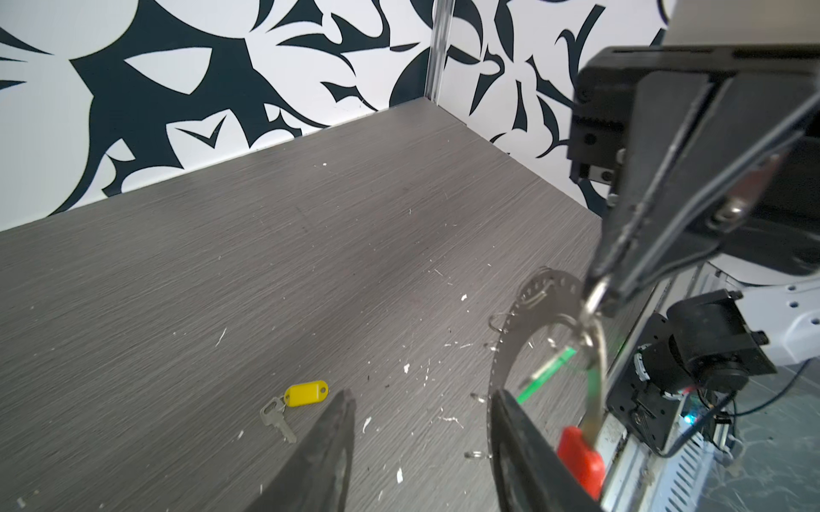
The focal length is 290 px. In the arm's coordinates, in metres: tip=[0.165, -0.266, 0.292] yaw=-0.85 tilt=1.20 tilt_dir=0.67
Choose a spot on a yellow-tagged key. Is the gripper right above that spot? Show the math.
Yellow-tagged key: pixel (306, 393)
Spot straight below the gripper: (383, 484)
Offset right in the image ~ -0.097 m
Offset up in the image ~ 0.080 m
Image right, in the arm's axes = (cos(yaw), sin(yaw)) = (cos(-0.85), sin(-0.85)) = (0.660, -0.751)
Image up, in the arm's axes = (-sin(yaw), cos(yaw)) = (0.751, 0.660)
Move = offset right * image right + offset up * image up = -0.097 * (0.660, -0.751) + 0.080 * (0.751, 0.660) = (-0.004, 0.126) m
New position = tip + move = (0.165, -0.266) + (-0.004, 0.126) = (0.161, -0.140) m
Length of the move = sqrt((-0.004)**2 + 0.126**2) = 0.126 m
Lined up (within 0.02 m)? 0.126 >= 0.02, so no
